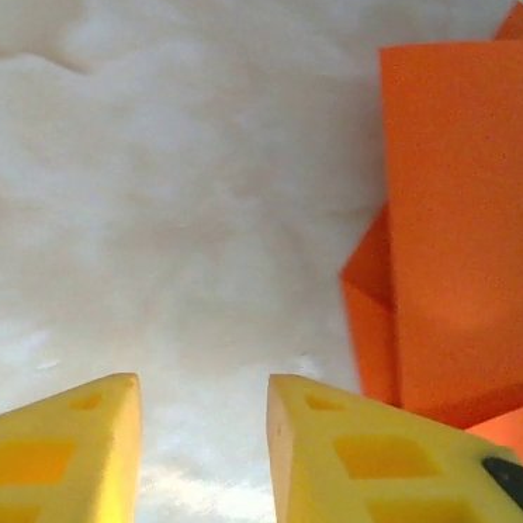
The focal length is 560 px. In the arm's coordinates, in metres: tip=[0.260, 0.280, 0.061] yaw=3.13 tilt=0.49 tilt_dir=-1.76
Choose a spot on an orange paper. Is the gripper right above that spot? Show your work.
Orange paper: at (513, 239)
Spot straight below the gripper: (183, 325)
Error right in the picture ≈ 0.094 m
Error up in the picture ≈ 0.023 m
Picture right, in the arm's axes = (cos(yaw), sin(yaw)) = (cos(3.13), sin(3.13)) = (-1.000, 0.012)
Picture up, in the arm's axes = (-sin(yaw), cos(yaw)) = (-0.012, -1.000)
Move = error right × picture right + error up × picture up = 0.094 × (-1.000, 0.012) + 0.023 × (-0.012, -1.000) = (-0.094, -0.022) m
Target = tip + move = (0.260, 0.280) + (-0.094, -0.022) = (0.166, 0.258) m
Length of the move = √((-0.094)² + (-0.022)²) = 0.097 m
Lined up (within 0.02 m)? 0.097 ≥ 0.02, so no
